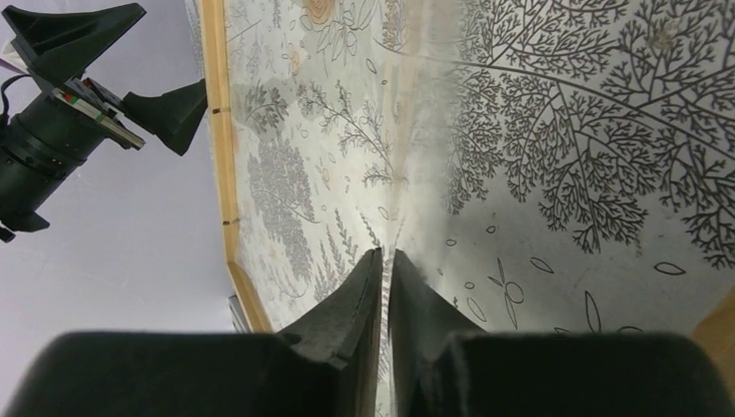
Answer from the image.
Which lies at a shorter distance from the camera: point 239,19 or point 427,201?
Looks like point 427,201.
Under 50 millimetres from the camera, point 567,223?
No
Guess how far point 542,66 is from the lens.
I'd say 100 millimetres.
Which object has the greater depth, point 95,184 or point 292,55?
Point 95,184 is deeper.
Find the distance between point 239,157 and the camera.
Point 239,157 sits about 403 millimetres away.
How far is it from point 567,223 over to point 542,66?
About 38 millimetres, straight-line.
